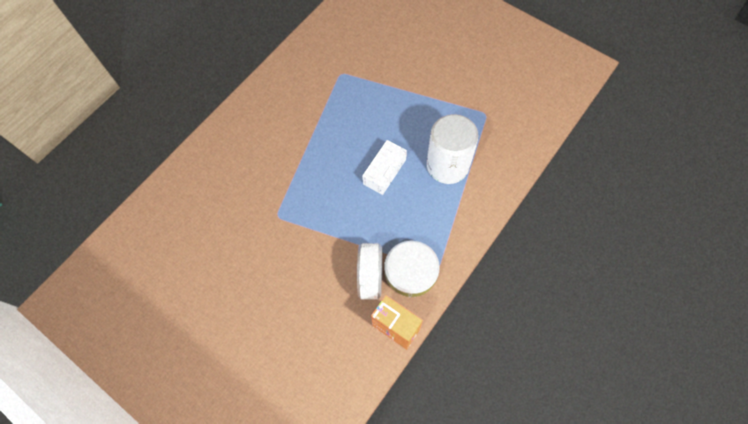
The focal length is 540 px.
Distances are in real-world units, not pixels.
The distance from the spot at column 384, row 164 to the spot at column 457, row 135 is 13.8 centimetres.
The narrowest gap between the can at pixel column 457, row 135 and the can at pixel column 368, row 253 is 16.3 centimetres.
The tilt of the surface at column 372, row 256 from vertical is 75 deg.
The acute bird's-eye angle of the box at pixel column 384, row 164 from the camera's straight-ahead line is 35 deg.
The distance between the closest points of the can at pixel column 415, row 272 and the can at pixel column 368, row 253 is 0.5 centimetres.
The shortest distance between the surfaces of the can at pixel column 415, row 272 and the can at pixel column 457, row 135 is 12.4 centimetres.
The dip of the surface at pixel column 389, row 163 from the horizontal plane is 1 deg.
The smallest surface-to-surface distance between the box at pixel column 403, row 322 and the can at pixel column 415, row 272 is 2.9 centimetres.
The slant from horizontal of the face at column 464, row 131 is 0 deg.
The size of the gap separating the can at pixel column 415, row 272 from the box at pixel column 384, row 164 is 10.2 centimetres.
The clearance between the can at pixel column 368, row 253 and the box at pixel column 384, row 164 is 10.5 centimetres.
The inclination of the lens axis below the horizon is 68 deg.
